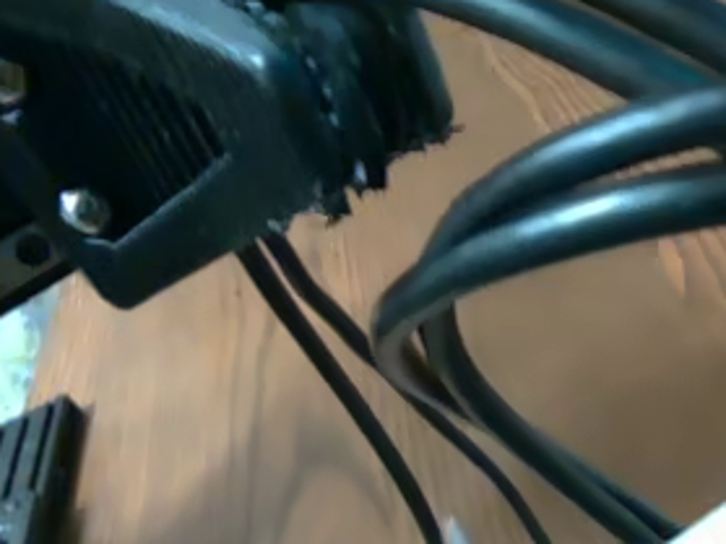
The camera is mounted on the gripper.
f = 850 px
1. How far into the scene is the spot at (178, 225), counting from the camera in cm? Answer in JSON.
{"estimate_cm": 11.2}
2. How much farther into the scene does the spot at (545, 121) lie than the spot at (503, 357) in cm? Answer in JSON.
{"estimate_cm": 18.9}
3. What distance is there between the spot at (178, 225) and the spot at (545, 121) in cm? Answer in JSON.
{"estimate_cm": 56.9}
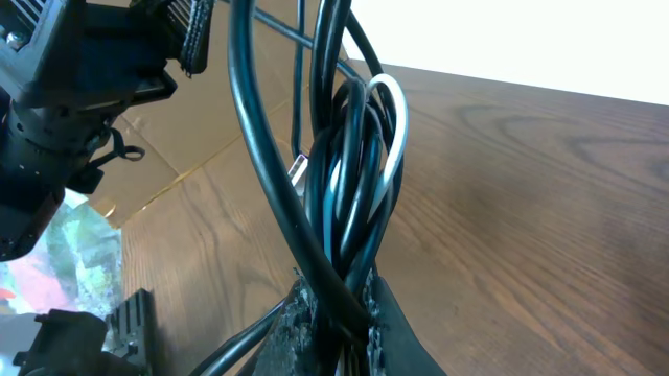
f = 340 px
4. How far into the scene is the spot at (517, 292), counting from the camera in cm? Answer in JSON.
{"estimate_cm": 34.9}
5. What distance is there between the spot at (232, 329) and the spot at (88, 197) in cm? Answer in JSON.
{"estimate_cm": 61.0}
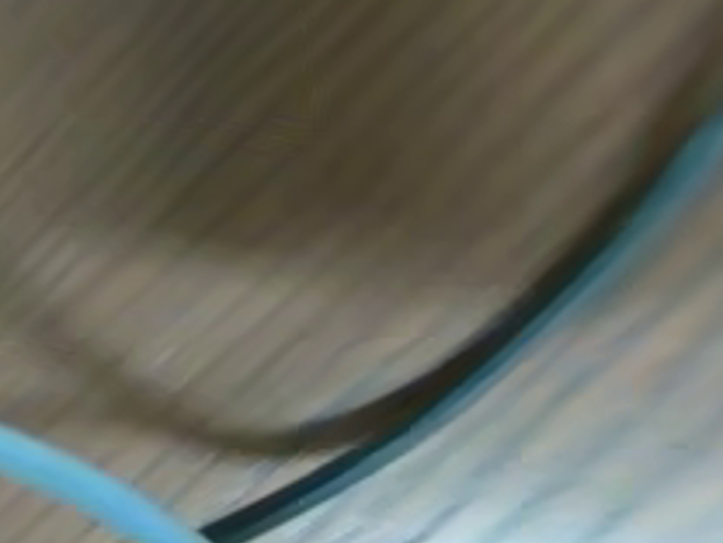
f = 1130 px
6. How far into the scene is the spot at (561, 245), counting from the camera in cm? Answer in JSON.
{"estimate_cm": 16.0}
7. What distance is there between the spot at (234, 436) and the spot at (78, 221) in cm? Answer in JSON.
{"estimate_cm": 4.0}
